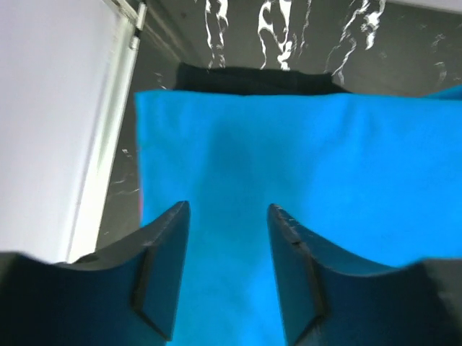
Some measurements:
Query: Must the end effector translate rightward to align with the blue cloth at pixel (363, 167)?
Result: yes
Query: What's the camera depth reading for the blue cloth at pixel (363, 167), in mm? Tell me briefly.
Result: 179 mm or so.
